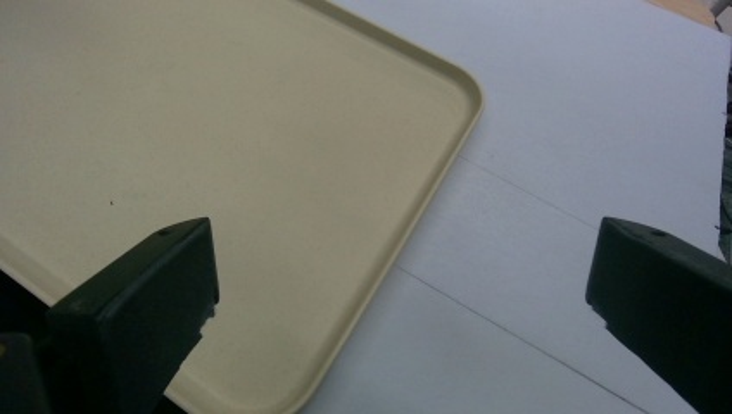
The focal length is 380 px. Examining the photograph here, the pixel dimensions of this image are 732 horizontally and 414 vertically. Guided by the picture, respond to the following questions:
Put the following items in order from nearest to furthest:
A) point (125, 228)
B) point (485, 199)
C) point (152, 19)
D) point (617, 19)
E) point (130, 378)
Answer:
point (130, 378) < point (125, 228) < point (485, 199) < point (152, 19) < point (617, 19)

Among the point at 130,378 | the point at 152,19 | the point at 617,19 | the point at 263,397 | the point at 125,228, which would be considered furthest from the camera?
the point at 617,19

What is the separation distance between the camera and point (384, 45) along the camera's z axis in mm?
297

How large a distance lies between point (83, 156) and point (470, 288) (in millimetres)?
242

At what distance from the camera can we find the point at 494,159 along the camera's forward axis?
0.868 ft

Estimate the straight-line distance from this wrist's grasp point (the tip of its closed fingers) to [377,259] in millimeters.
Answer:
108

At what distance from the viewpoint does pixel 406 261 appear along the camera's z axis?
0.221 meters

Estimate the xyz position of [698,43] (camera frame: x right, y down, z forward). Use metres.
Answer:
(0.315, -0.154, 0.353)

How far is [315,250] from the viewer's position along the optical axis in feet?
0.707

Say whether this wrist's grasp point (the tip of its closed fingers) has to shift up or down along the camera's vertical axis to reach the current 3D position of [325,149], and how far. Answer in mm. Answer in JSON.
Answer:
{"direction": "up", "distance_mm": 45}

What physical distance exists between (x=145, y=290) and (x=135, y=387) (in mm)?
16

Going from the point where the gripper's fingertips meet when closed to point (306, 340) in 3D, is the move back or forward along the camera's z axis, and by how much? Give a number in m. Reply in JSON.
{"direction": "forward", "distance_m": 0.080}

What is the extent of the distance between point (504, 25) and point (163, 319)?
1.175ft

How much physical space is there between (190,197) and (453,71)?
20.7 cm

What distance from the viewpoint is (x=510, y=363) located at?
0.665 feet

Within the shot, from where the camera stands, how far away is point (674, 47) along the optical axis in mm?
347

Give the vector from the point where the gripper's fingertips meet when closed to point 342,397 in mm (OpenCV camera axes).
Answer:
(-20, 87, 70)

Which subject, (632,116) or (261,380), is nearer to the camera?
(261,380)

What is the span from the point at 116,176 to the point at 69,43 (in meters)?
0.120

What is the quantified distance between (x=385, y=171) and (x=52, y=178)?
19.5cm

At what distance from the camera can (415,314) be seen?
0.207m

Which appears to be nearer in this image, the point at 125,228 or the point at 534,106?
the point at 125,228

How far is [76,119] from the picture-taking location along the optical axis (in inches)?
9.13

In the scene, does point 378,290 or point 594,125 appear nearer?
point 378,290

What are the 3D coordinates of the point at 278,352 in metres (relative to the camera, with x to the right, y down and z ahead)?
(-0.043, 0.073, 0.188)

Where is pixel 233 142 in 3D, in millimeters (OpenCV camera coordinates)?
(-85, -41, 242)

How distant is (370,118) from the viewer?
0.266 meters
